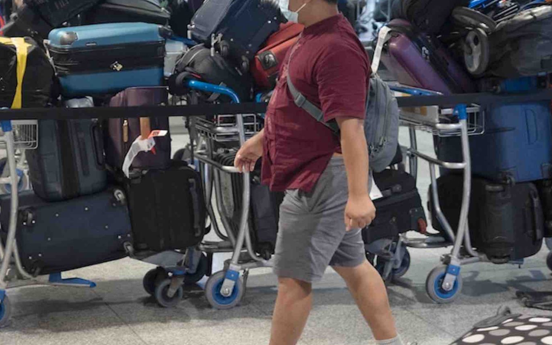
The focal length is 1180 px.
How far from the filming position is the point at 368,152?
171 inches

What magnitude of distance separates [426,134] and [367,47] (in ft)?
12.7

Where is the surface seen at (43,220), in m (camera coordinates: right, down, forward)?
(-1.03, 0.21, 5.22)

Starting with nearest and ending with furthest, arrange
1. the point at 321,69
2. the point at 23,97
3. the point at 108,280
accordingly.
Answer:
the point at 321,69 → the point at 23,97 → the point at 108,280

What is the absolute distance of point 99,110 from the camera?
4999 millimetres

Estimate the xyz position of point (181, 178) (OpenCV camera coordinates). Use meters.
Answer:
(-0.44, 0.03, 5.44)

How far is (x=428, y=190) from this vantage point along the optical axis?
714 cm

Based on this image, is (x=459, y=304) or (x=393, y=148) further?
(x=459, y=304)

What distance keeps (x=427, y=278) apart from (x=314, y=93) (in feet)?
6.64

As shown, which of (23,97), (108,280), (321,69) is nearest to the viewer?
(321,69)

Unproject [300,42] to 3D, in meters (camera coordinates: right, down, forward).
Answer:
(0.09, -0.45, 4.09)

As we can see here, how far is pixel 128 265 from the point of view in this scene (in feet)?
21.1

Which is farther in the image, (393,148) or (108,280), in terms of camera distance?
(108,280)

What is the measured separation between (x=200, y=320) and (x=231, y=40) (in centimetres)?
129

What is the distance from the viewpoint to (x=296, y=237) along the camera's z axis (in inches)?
163

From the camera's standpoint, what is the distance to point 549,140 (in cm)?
573

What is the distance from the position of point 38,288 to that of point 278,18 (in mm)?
1827

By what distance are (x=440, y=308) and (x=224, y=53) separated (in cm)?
158

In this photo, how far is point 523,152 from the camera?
567 centimetres

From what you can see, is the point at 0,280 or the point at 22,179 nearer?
the point at 0,280

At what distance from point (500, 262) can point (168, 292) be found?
1.61 metres

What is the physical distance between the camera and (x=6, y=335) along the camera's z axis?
5.14 meters

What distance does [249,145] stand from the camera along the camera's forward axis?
4.39 metres
